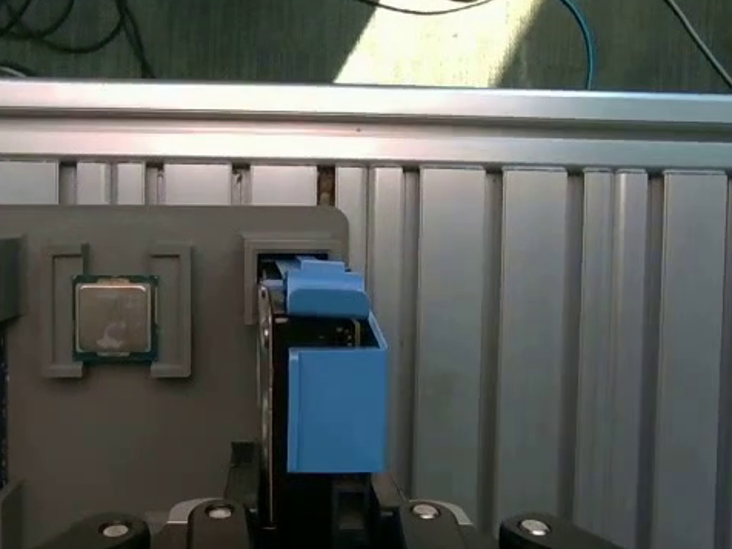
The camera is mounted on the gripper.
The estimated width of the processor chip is 3 centimetres.
